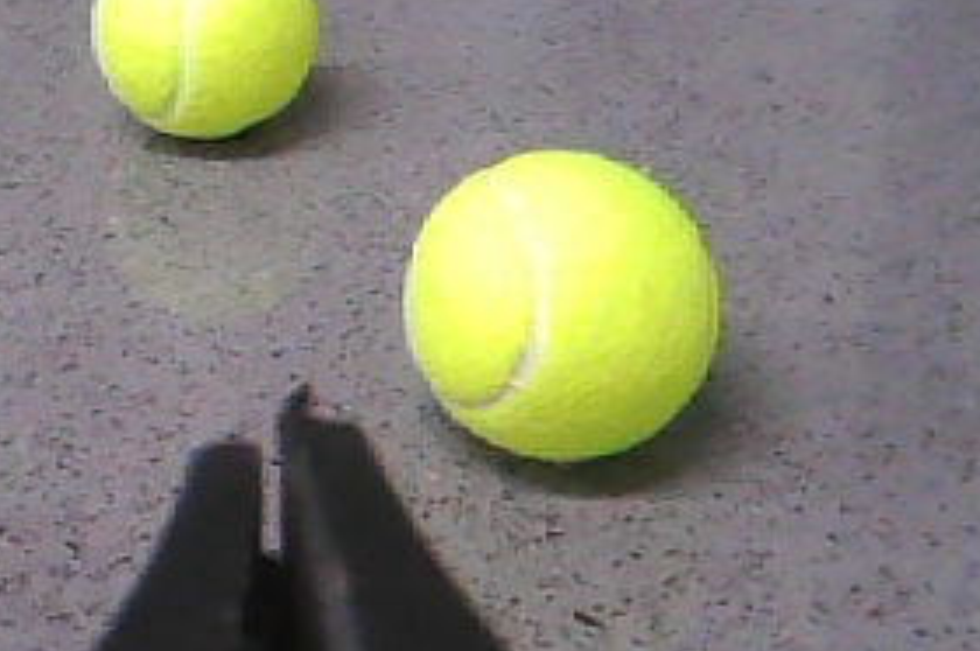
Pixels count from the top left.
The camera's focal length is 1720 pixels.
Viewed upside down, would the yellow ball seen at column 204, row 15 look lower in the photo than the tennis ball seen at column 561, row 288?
yes
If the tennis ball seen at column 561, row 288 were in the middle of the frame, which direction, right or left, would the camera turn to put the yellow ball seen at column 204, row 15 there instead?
left
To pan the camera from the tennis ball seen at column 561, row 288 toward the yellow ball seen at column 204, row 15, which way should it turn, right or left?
left
